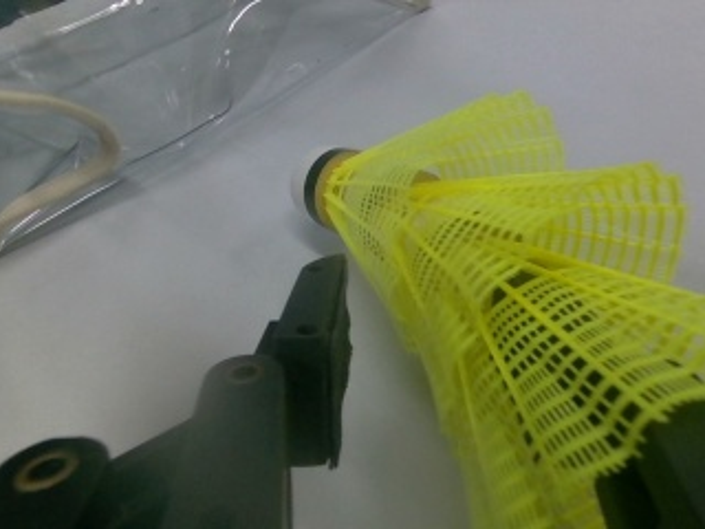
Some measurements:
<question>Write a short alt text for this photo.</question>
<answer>Close-up of yellow shuttlecocks beside the dark jaws of a gripper.</answer>
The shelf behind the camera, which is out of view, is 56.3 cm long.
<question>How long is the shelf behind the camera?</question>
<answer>The shelf behind the camera is 56.3 cm long.</answer>
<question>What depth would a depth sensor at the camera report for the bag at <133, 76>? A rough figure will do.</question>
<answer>10 inches</answer>
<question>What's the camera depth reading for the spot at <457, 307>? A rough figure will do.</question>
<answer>3 inches</answer>
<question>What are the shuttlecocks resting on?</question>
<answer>They are resting on a plain white surface.</answer>
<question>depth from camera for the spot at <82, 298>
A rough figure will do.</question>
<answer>7 inches</answer>
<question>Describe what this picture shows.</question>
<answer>A dark gripper reaches toward yellow mesh shuttlecocks on a white surface, with a clear plastic item that has a beige cord-like strip in the upper left corner.</answer>
